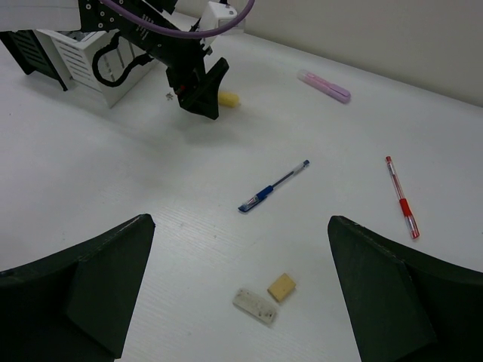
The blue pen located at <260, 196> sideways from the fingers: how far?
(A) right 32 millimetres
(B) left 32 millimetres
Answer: (A) right 32 millimetres
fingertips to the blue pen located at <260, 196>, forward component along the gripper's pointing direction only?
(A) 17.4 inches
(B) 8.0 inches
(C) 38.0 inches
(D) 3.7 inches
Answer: (B) 8.0 inches
